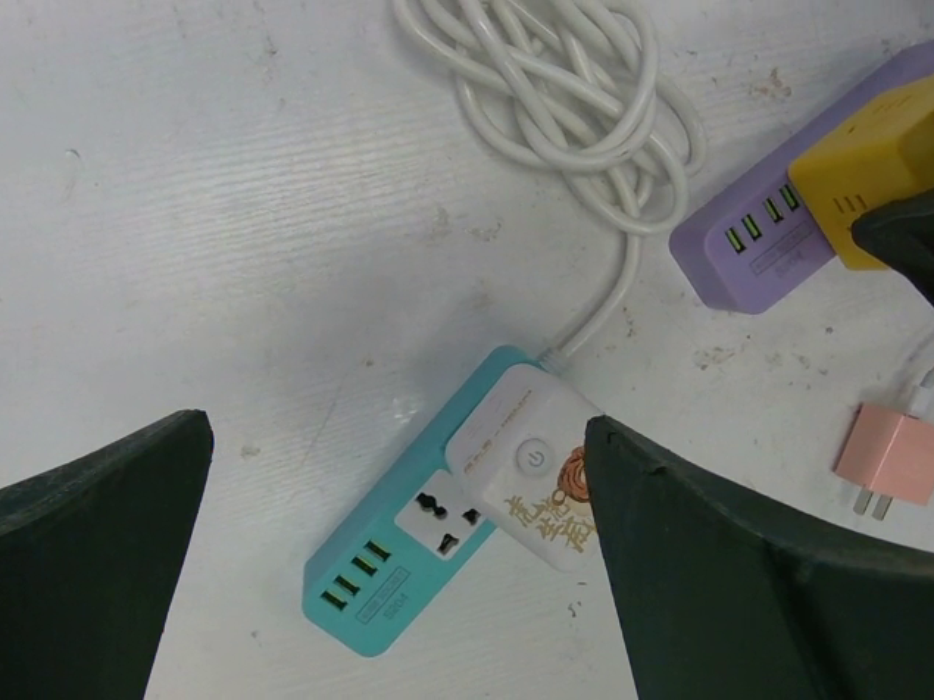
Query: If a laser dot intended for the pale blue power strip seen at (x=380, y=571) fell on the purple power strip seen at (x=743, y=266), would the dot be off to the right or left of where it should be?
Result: Right.
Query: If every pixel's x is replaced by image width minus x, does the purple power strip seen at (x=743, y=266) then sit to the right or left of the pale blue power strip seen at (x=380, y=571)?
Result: Left.
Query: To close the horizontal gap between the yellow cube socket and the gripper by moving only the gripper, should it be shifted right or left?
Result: Right.
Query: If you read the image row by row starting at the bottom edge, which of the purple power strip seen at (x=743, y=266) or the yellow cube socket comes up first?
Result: The purple power strip.
